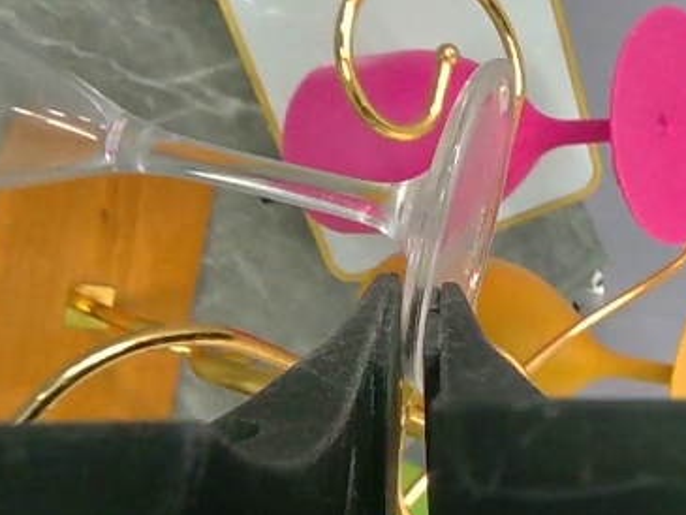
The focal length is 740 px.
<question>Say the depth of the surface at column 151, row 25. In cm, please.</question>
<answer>46.8 centimetres</answer>
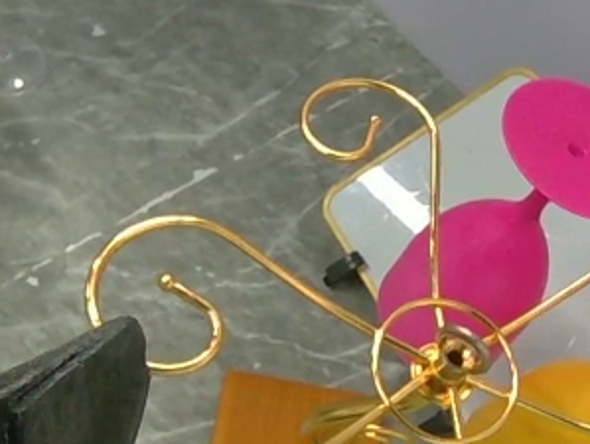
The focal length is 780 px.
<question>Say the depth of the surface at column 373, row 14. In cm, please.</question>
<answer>83.0 centimetres</answer>
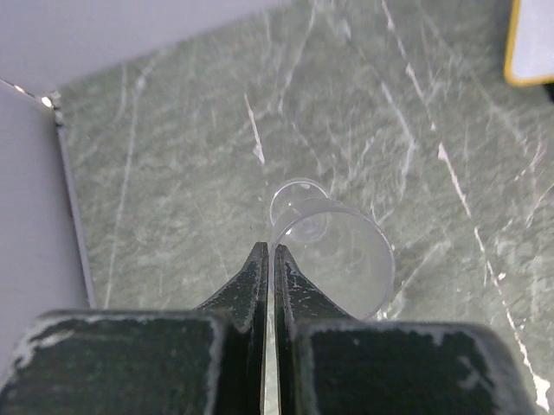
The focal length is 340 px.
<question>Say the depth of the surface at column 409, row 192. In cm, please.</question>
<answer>42.7 centimetres</answer>
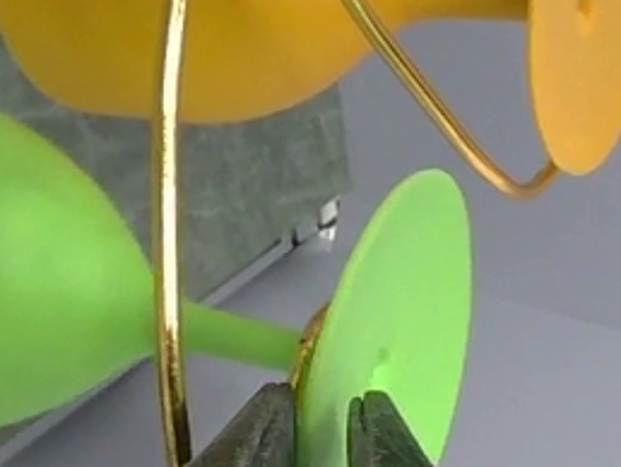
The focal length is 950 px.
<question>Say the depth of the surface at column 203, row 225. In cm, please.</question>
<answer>63.2 centimetres</answer>
